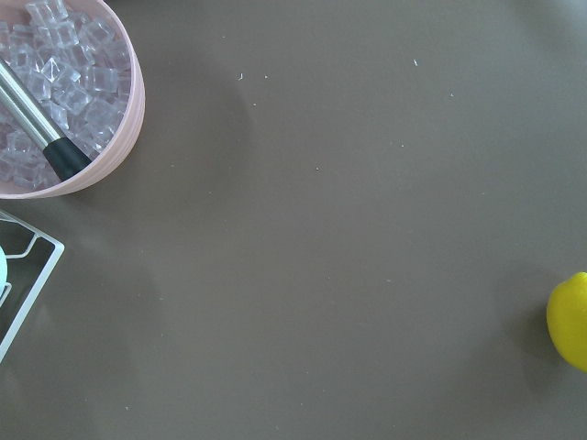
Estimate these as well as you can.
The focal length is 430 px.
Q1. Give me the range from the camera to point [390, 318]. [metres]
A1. 0.417

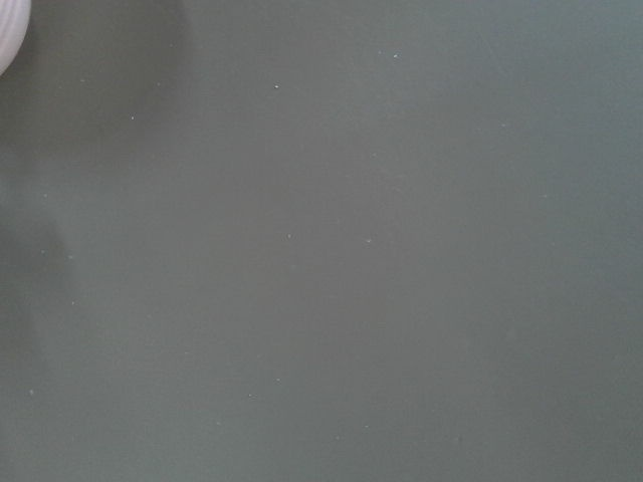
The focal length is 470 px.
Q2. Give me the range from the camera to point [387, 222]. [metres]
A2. 0.341

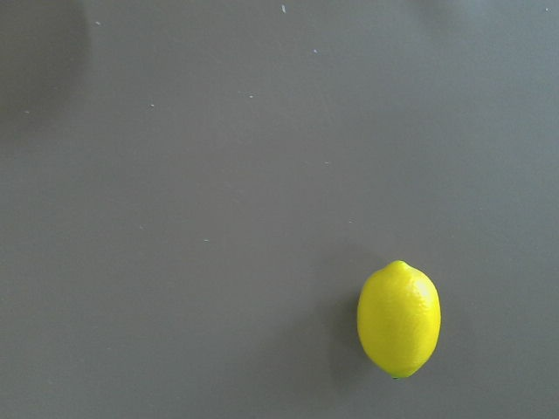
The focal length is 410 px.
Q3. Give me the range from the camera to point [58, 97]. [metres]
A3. 0.369

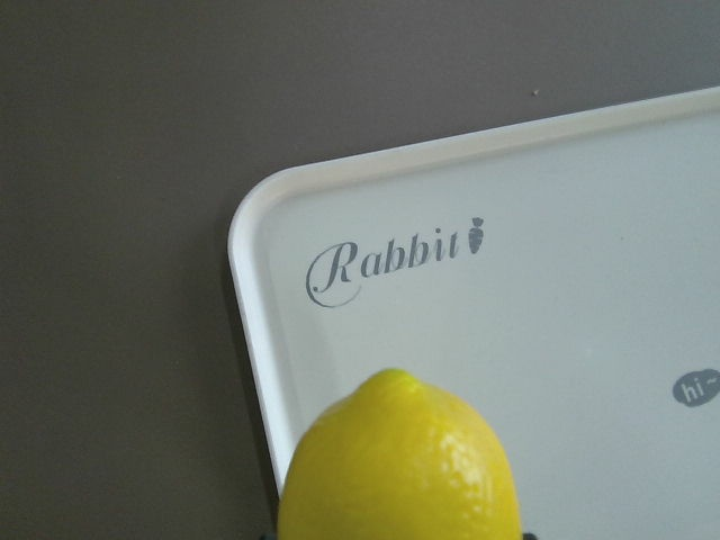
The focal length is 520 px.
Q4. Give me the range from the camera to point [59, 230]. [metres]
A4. 0.224

